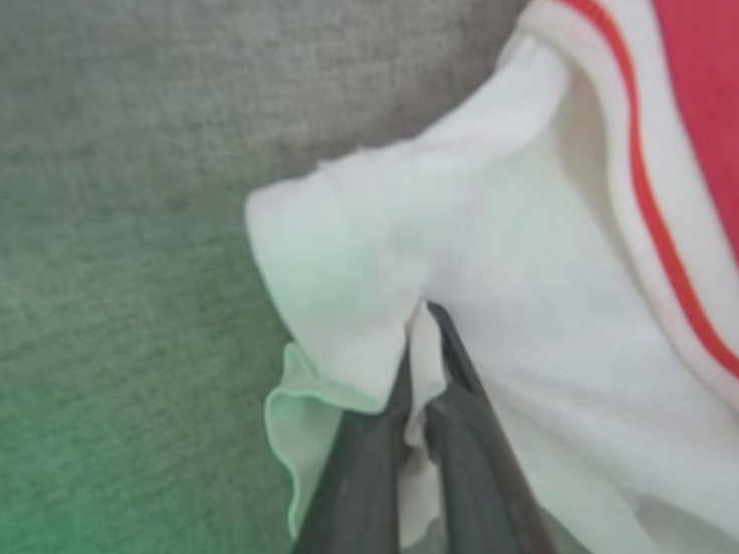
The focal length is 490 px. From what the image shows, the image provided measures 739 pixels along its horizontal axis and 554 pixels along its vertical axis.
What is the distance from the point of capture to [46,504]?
0.258 feet

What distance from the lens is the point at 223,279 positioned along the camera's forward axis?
7.9 centimetres

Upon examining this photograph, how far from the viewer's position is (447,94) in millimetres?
84

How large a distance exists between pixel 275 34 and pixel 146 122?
0.023m

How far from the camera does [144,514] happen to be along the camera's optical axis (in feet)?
0.268

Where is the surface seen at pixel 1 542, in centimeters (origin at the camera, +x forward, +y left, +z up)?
(7.8, 5.4, -3.9)

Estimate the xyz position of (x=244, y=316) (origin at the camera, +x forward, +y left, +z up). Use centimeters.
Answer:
(8.1, 1.9, -0.6)

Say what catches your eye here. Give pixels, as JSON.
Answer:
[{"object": "white sleeve", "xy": [499, 226]}]

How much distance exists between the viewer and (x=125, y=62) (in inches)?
2.85

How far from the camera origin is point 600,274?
0.328 ft

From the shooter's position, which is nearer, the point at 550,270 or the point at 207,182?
the point at 207,182

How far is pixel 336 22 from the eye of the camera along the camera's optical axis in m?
0.075

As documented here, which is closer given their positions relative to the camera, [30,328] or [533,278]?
[30,328]

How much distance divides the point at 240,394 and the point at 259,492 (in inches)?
0.69

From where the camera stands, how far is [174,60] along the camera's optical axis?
7.3cm

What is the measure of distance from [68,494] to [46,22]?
6.9cm

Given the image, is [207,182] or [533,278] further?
[533,278]
